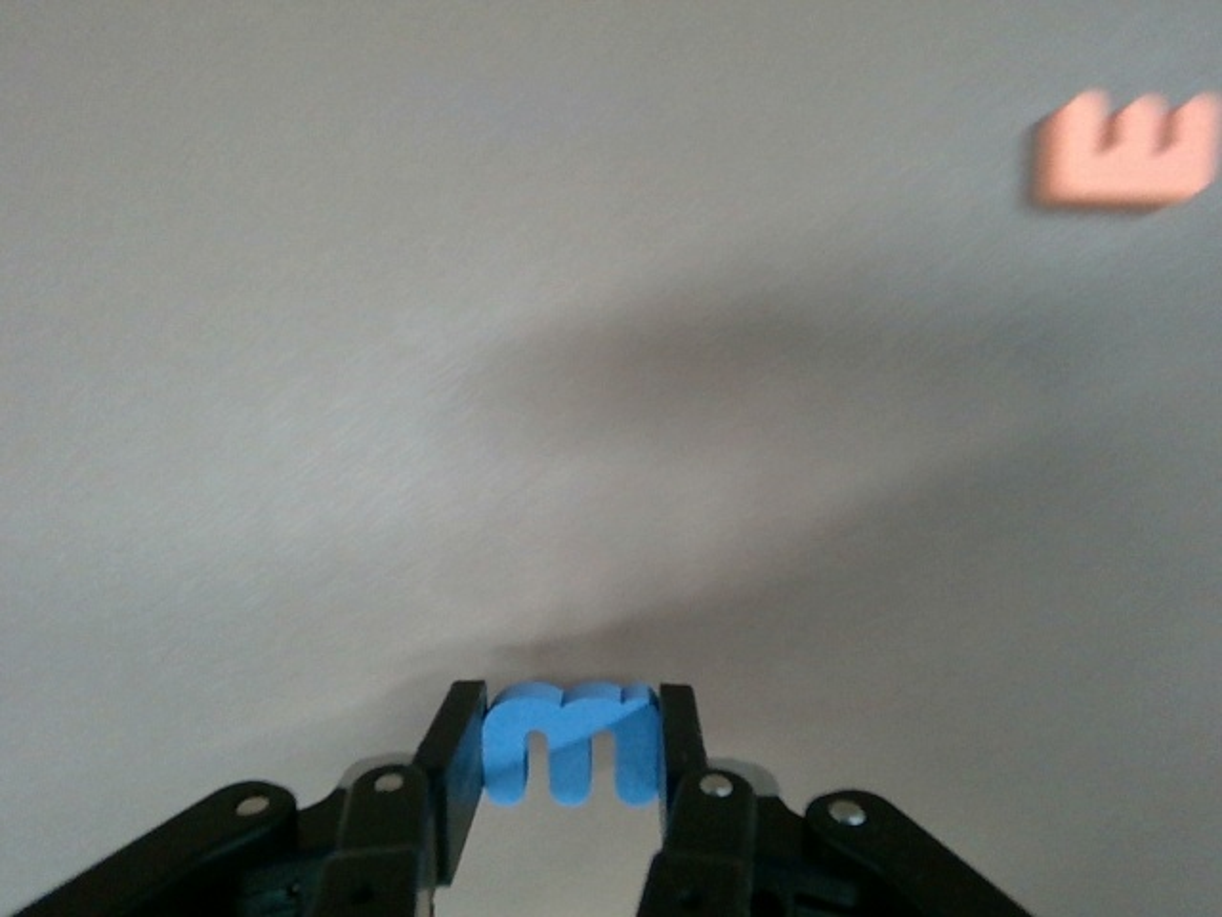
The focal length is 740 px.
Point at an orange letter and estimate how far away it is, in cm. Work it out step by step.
Location: (1127, 153)
Edge pixels: (1123, 210), (1124, 105)
Size in pixels = sqrt((1124 - 1123)^2 + (210 - 105)^2) = 105 px
True size ≈ 2.2 cm
Distance = focal length * true size / size in pixels = 740 * 2.2 / 105 = 15.5 cm
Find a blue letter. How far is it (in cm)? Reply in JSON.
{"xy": [569, 740], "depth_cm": 15.7}
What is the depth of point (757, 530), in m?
0.172
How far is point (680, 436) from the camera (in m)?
0.171
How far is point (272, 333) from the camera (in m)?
0.171
